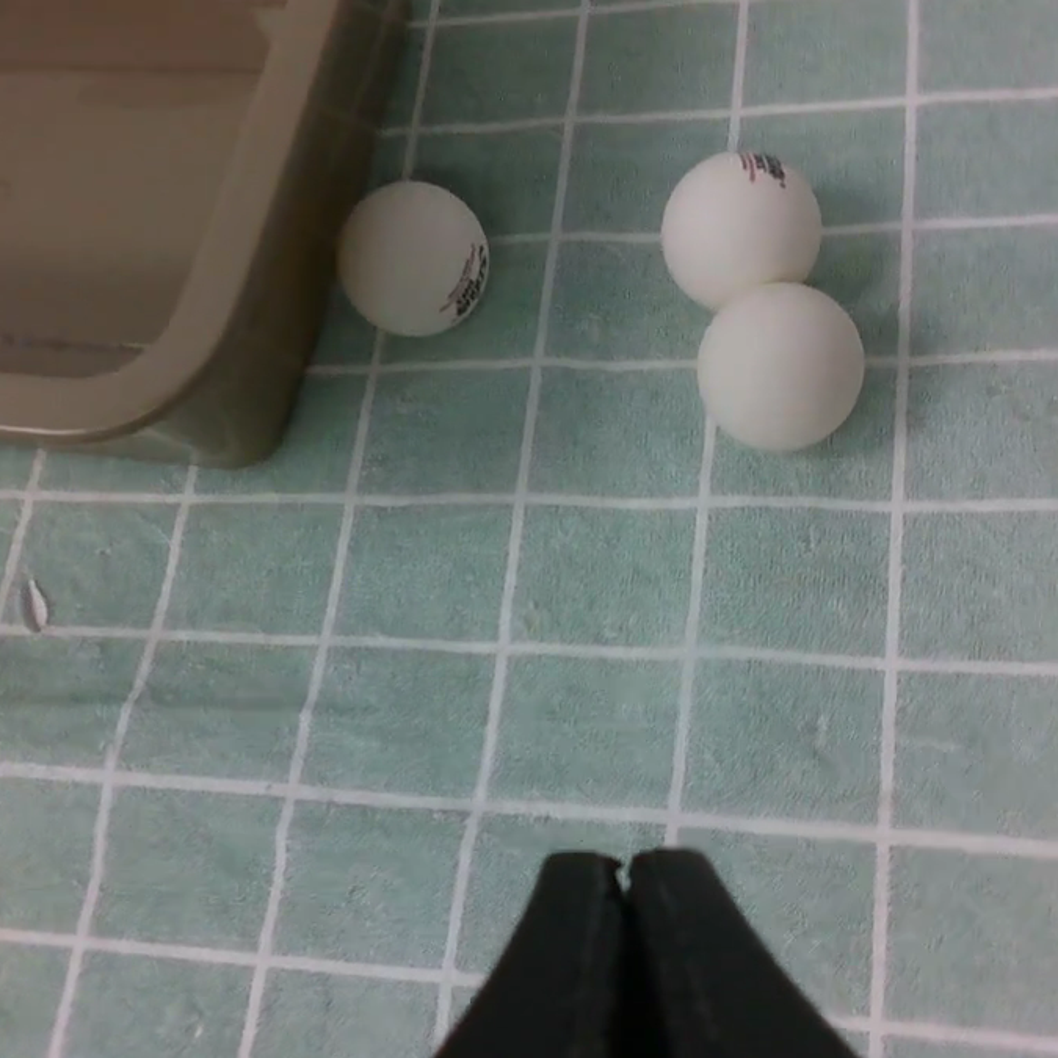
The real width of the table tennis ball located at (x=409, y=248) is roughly 0.040 m.
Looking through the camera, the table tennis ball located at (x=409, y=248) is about 0.372 m away.
